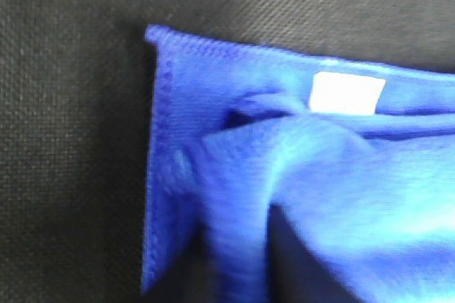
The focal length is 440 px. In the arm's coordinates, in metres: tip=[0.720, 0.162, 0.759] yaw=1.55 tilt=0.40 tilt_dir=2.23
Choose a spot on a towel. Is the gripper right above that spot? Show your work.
Towel: at (332, 188)
Where the gripper would land: (214, 209)
Gap right in the picture ≈ 0.034 m
Gap up in the picture ≈ 0.011 m
Picture right, in the arm's axes = (cos(yaw), sin(yaw)) = (cos(1.55), sin(1.55)) = (0.021, 1.000)
Picture up, in the arm's axes = (-sin(yaw), cos(yaw)) = (-1.000, 0.021)
Move = gap right × picture right + gap up × picture up = 0.034 × (0.021, 1.000) + 0.011 × (-1.000, 0.021) = (-0.010, 0.034) m
Target = tip + move = (0.720, 0.162) + (-0.010, 0.034) = (0.710, 0.196) m
Length of the move = √((-0.010)² + 0.034²) = 0.035 m
Lined up (within 0.02 m)? 0.035 ≥ 0.02, so no
